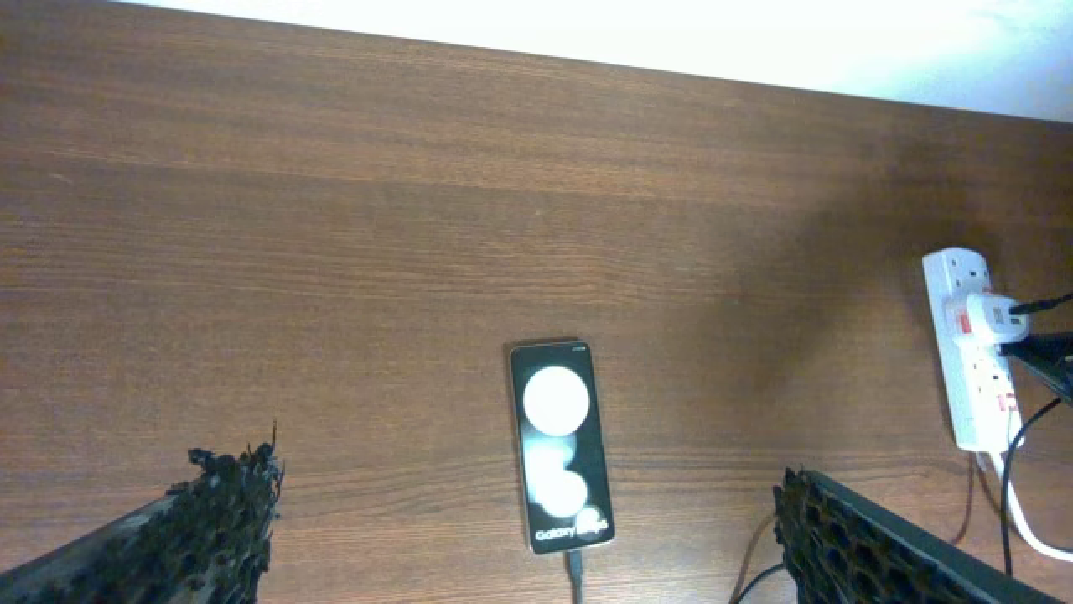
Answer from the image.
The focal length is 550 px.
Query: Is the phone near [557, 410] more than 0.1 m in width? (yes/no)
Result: No
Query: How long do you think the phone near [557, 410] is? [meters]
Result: Around 0.165 m
